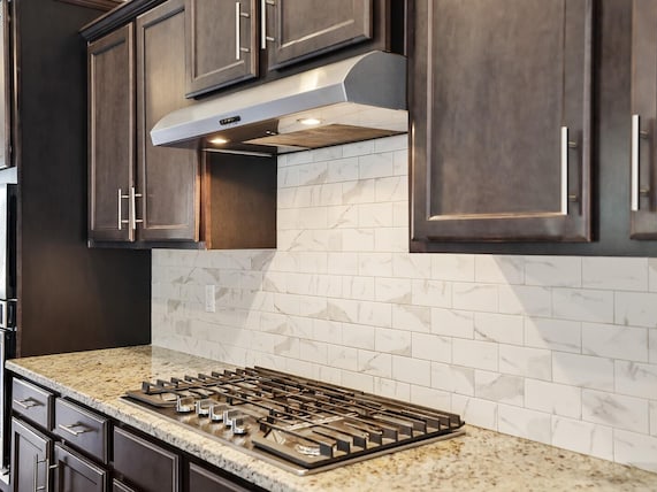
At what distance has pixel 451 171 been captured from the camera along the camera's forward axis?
59.6 inches

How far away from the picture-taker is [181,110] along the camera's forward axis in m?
2.28

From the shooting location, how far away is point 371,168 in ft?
7.27

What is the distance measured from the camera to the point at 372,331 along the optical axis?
87.7 inches

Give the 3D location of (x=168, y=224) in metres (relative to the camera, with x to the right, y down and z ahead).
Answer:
(-0.59, -0.08, 2.56)

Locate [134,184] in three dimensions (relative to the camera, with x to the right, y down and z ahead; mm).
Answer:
(-784, -248, 2777)

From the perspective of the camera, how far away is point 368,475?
59.0 inches

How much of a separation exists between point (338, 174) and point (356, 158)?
11 cm

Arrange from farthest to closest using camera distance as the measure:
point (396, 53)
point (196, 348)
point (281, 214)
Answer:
point (196, 348) → point (281, 214) → point (396, 53)

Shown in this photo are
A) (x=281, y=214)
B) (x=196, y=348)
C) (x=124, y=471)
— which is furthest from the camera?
(x=196, y=348)

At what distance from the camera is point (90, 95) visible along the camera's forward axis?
3083 millimetres

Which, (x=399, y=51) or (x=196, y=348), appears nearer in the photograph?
(x=399, y=51)

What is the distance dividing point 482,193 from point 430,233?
162 mm

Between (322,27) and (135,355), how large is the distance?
1.82 m

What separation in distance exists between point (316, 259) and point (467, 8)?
116 centimetres

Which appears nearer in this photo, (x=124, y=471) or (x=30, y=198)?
(x=124, y=471)

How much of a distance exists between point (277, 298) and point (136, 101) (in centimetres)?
98

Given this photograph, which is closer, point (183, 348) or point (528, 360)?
point (528, 360)

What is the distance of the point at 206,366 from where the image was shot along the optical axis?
2.82 metres

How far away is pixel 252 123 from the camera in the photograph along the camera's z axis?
1.92 metres

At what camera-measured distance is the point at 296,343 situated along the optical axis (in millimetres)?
2532

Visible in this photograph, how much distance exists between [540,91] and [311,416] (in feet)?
3.38

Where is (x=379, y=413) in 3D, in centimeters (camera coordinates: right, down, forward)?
(14, 46, 191)
